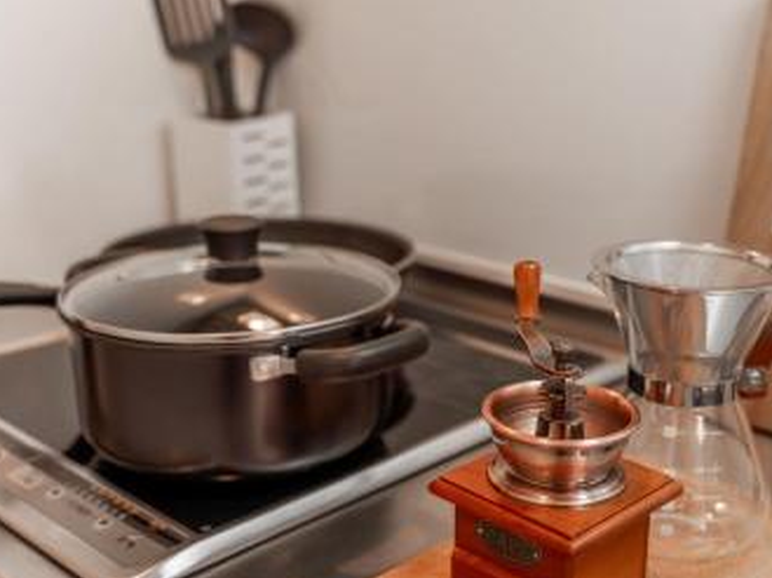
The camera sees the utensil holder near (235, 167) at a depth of 60 inches.
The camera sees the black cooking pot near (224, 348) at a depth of 41 inches.
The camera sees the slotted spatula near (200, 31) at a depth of 59 inches.
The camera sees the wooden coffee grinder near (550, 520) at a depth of 36 inches.
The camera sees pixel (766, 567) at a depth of 42 inches.
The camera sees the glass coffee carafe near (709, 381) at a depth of 40 inches.
